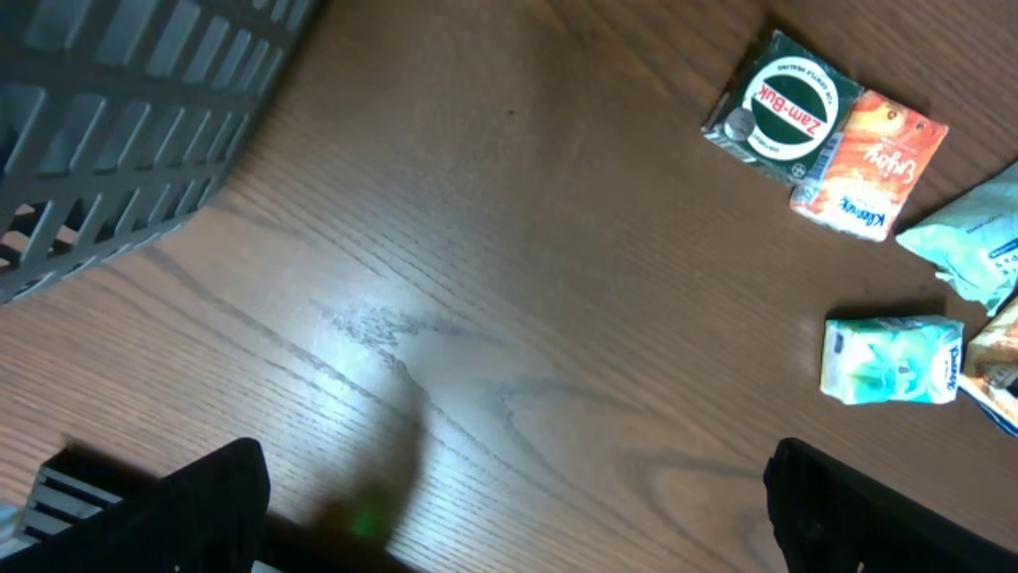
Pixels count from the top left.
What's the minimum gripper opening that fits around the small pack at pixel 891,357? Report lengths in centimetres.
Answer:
About 5.2 cm.
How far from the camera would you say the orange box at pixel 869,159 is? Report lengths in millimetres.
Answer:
About 290 mm.
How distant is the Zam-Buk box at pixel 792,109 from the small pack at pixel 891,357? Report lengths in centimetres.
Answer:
About 16.7 cm.
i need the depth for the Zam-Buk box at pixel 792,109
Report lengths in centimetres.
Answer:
About 29.0 cm.
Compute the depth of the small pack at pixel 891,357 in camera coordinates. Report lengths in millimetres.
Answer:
About 319 mm.
